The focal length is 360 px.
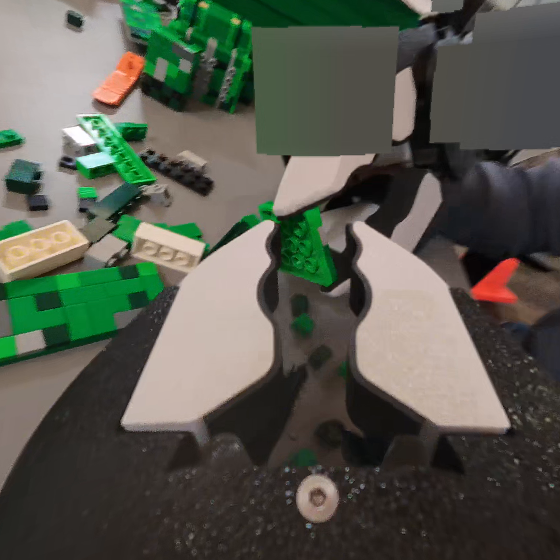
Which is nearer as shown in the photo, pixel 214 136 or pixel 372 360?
pixel 372 360

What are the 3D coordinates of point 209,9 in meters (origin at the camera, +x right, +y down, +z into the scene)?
(-0.055, -0.216, 0.274)

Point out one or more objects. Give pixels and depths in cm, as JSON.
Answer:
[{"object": "partly built green model", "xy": [192, 65], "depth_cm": 25.9}, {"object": "long green tiled panel", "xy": [4, 318], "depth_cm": 14.4}]

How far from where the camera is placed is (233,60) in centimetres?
28.0

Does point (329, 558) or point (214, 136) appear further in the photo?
point (214, 136)

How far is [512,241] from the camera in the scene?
13.36 inches

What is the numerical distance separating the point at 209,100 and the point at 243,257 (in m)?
0.253

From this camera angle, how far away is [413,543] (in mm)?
47

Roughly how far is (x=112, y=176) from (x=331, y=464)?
0.195 m

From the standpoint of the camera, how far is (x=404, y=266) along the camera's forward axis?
99 millimetres

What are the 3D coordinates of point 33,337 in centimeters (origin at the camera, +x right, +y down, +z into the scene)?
(-9.0, 2.0, 14.4)

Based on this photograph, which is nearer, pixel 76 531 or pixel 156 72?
pixel 76 531

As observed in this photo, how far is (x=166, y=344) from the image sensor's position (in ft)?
0.268

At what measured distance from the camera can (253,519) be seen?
51 millimetres

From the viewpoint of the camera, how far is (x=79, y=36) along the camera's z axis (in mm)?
290

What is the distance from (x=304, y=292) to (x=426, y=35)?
0.149 meters

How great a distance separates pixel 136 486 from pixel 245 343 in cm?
3.1

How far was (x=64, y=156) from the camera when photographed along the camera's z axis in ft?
0.670
